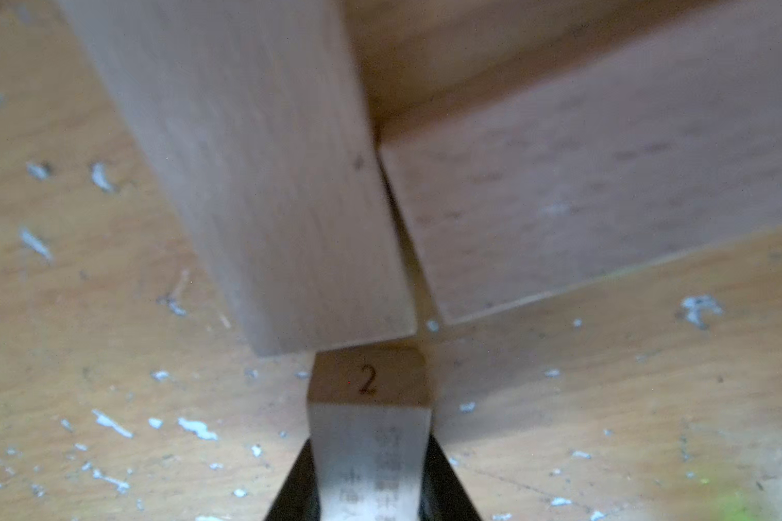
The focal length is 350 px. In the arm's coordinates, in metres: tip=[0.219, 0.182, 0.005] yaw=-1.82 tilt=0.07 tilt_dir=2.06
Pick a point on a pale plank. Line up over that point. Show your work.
Pale plank: pixel (369, 380)
Where the gripper would land: (361, 456)
Offset right in the picture ~ 0.002 m
Offset up in the picture ~ 0.037 m
Picture right, in the arm's axes = (cos(yaw), sin(yaw)) = (cos(-1.82), sin(-1.82)) = (-0.247, -0.969)
Picture up, in the arm's axes = (-sin(yaw), cos(yaw)) = (0.969, -0.247)
Move = offset right * picture right + offset up * picture up = 0.002 * (-0.247, -0.969) + 0.037 * (0.969, -0.247) = (0.035, -0.011) m
Goal = tip + move = (0.219, 0.182) + (0.035, -0.011) = (0.254, 0.171) m
Length of the move = sqrt(0.035**2 + (-0.011)**2) = 0.037 m
Lined up already (within 0.02 m)? 0.037 >= 0.02, so no
